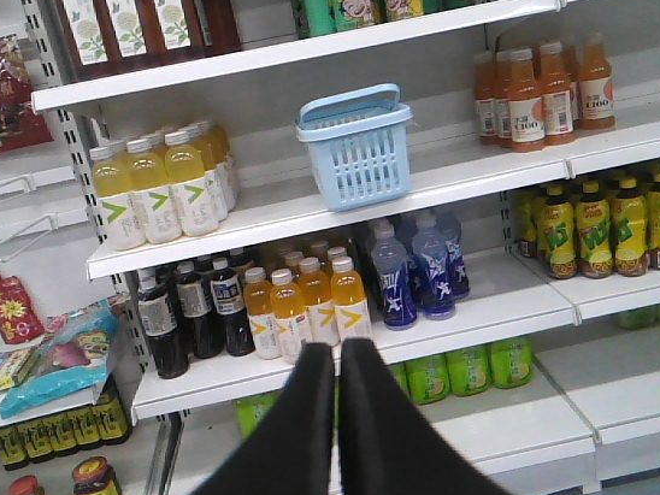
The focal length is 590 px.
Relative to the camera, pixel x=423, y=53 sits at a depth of 1.35 meters.
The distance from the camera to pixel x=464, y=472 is 0.07 meters.
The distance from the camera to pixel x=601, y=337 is 1.51 meters.
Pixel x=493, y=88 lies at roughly 1.27 meters from the camera.
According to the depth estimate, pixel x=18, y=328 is 1.40 meters from the camera.
